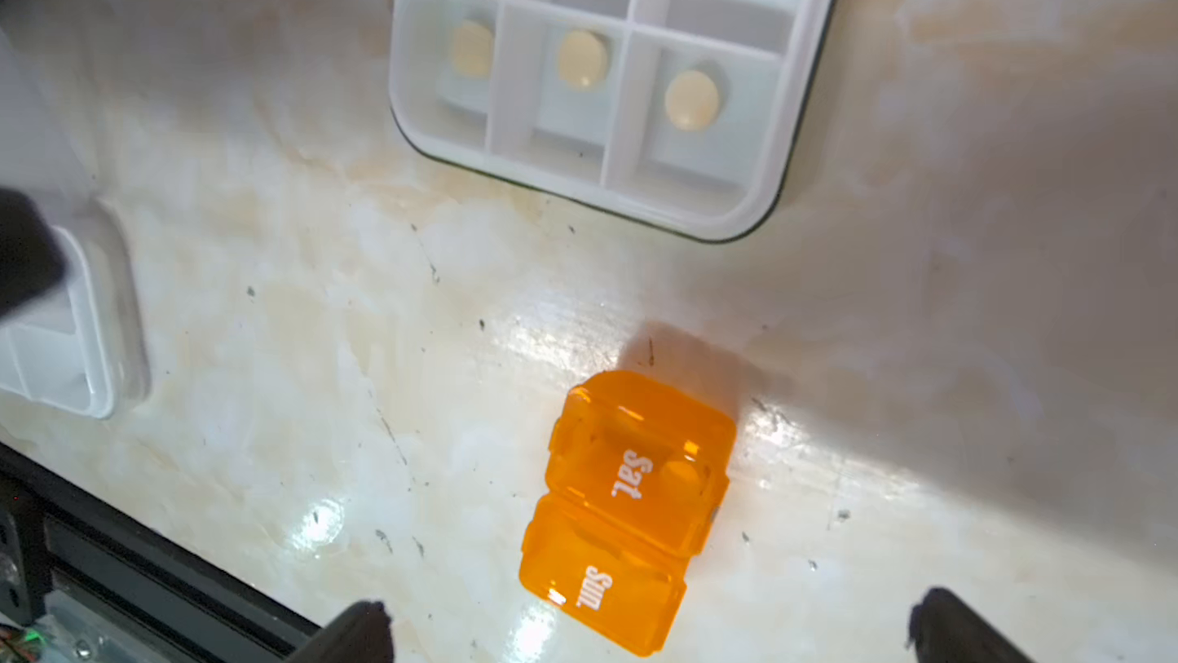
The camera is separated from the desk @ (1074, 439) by 11.6 cm.
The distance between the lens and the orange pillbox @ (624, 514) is 12.8 cm.
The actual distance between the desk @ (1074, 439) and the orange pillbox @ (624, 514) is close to 9.9 cm.
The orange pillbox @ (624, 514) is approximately 4.1 cm in width.
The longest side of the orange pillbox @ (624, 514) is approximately 5.9 cm.
